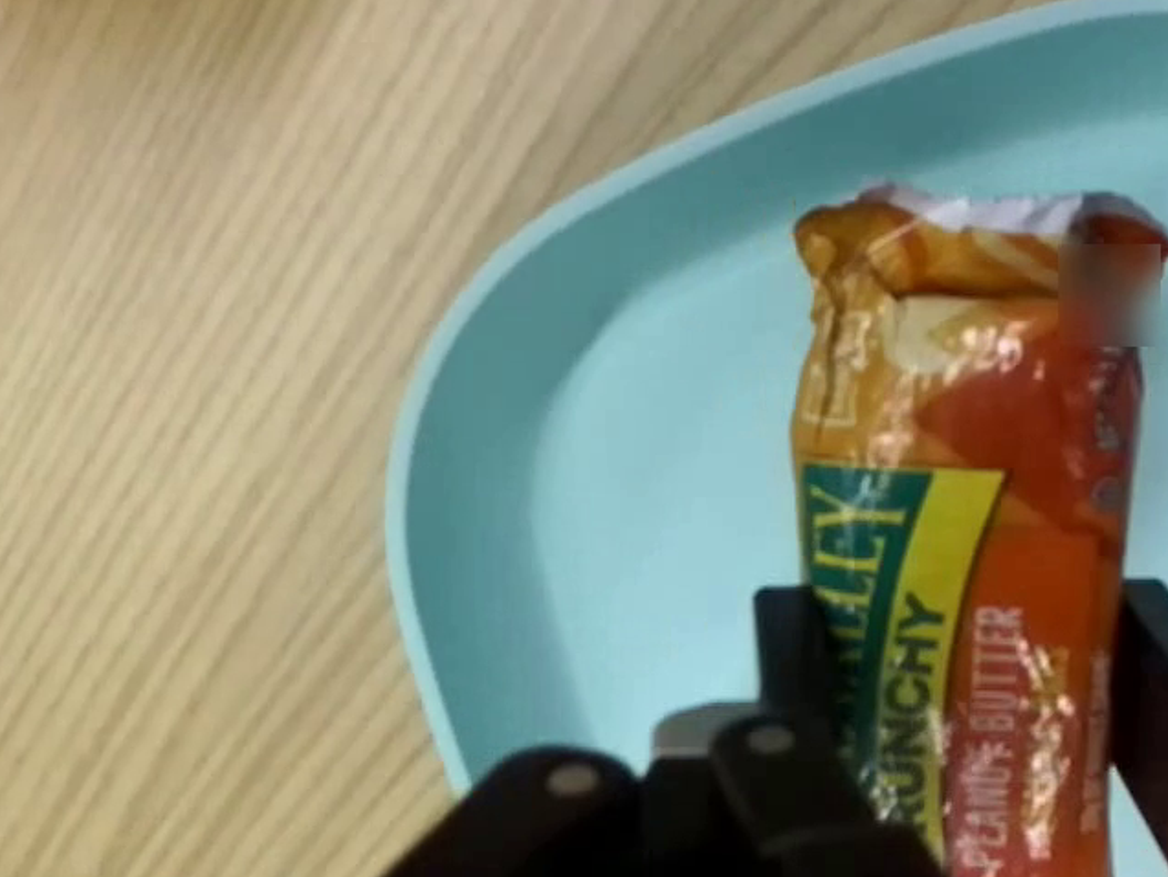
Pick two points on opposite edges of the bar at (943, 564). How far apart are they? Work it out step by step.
True size ≈ 3.8 cm
Edge pixels: (801, 550), (1117, 581)
Apparent size = √((1117 - 801)² + (581 - 550)²) = 318 px
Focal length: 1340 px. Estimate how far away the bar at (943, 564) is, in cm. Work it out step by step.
Depth = focal length × true size / apparent size = 1340 × 3.8 / 318 = 16.0 cm
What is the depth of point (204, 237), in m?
0.250
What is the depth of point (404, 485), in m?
0.234
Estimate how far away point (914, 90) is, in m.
0.208
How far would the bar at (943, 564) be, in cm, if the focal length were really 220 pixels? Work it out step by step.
Depth = focal length × true size / apparent size = 220 × 3.8 / 318 = 2.6 cm
